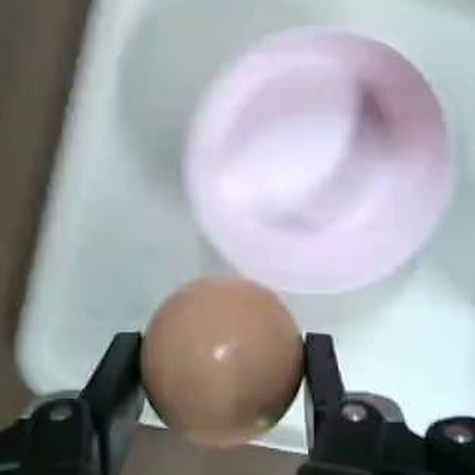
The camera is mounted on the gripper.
**Question:** Width across the bowl, please. Give it in inches. Answer in JSON.
**Answer:** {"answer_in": 4.6}

**Question:** Which one is more distant from the lens: the brown egg or the bowl? Answer in JSON.
**Answer:** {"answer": "bowl"}

